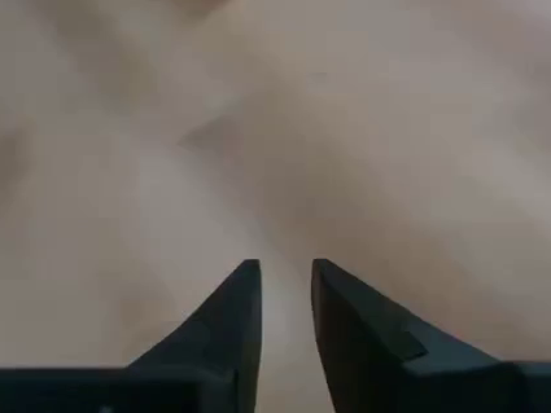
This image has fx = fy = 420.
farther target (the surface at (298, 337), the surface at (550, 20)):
The surface at (550, 20)
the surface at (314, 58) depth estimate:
20 centimeters
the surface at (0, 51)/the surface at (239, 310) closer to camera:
The surface at (239, 310)
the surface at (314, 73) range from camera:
20 centimeters
